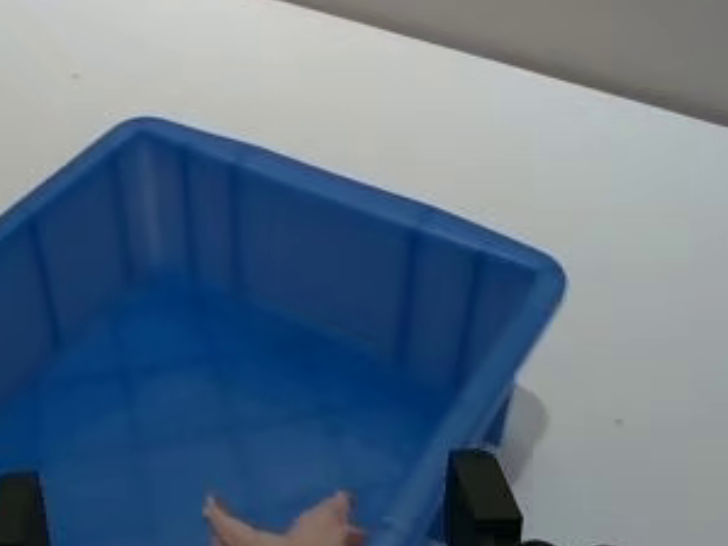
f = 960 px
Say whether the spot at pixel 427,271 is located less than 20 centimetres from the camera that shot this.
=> No
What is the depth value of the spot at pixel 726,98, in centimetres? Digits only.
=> 52.6
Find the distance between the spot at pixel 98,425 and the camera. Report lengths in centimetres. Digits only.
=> 34.3
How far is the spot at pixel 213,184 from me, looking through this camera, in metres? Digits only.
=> 0.368
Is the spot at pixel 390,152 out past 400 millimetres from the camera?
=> Yes
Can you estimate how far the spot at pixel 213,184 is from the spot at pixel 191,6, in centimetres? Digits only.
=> 26.9
